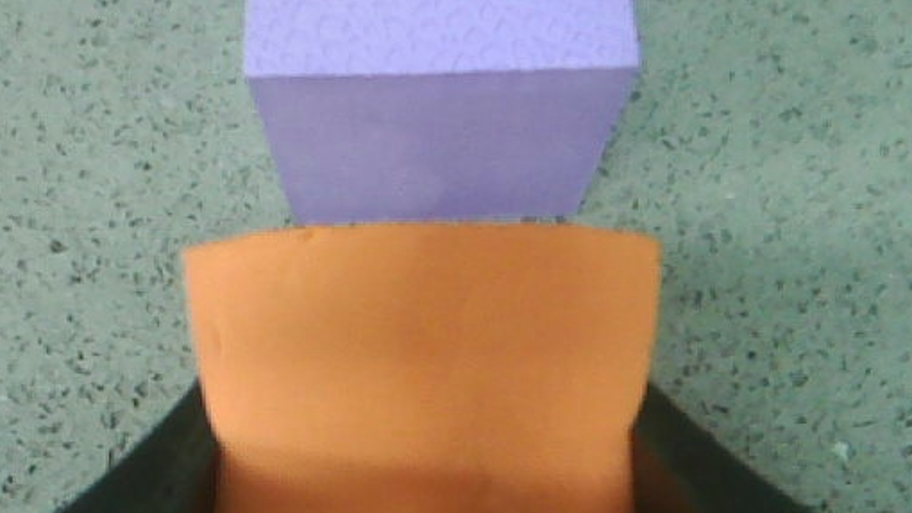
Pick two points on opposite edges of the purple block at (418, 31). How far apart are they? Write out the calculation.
Physical span: about 5.9 cm
Endpoints: (247, 31), (635, 31)
Apparent span = 635 - 247 = 388 px
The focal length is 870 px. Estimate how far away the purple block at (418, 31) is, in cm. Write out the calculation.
Depth = focal length * physical span / apparent span = 870 * 5.9 / 388 = 13.2 cm
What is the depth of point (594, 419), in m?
0.099
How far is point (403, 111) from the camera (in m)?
0.143
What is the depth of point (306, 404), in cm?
9.6
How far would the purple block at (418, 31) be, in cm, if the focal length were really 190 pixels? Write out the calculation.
Depth = focal length * physical span / apparent span = 190 * 5.9 / 388 = 2.9 cm
